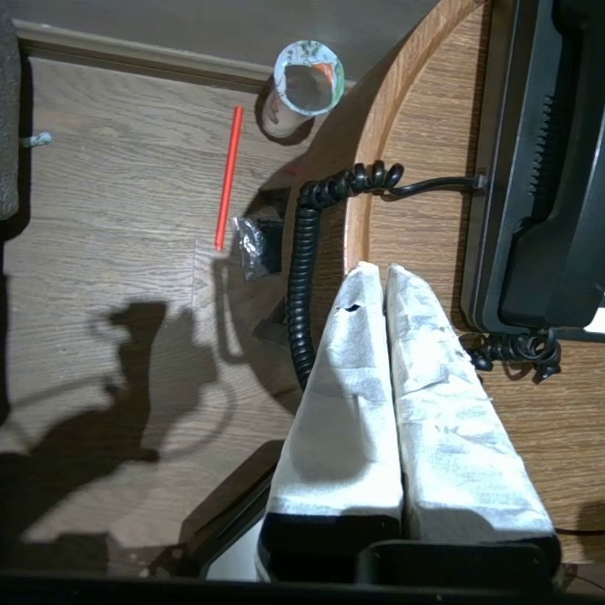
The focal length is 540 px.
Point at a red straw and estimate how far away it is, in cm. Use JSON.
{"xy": [238, 112], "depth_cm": 88.8}
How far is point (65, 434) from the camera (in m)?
0.818
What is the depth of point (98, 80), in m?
0.821
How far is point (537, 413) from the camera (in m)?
0.344
